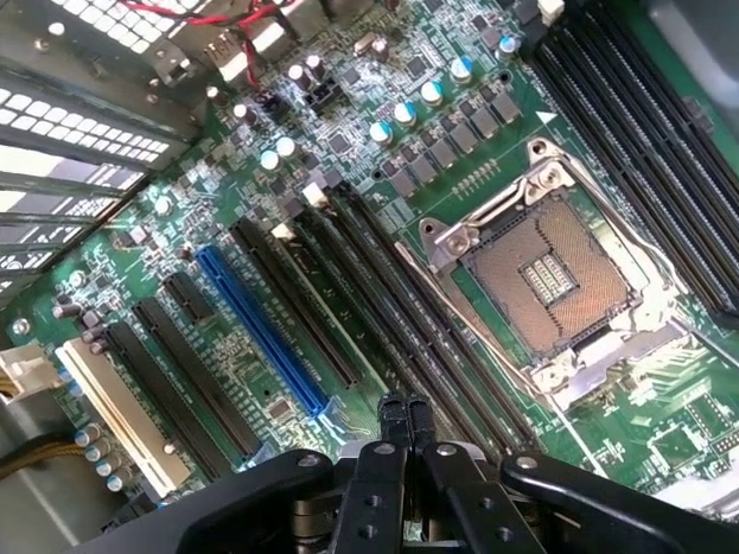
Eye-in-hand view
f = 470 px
1. Find the real distance, not the image one, between the open silver processor socket near (547, 277) and the surface at (140, 278).
About 18.8 centimetres
2. Give the depth of the open silver processor socket near (547, 277) relative to the camera.
About 19.8 centimetres
3. Farther one, the surface at (541, 513) or the surface at (325, 96)?
The surface at (325, 96)
4. Which one is closer to the lens, the surface at (140, 278) or the surface at (56, 62), in this image?
The surface at (56, 62)
5. How far back from the lens is the surface at (475, 374)?
About 20.3 centimetres
6. Estimate the distance from the camera to the surface at (59, 522).
About 20.9 centimetres
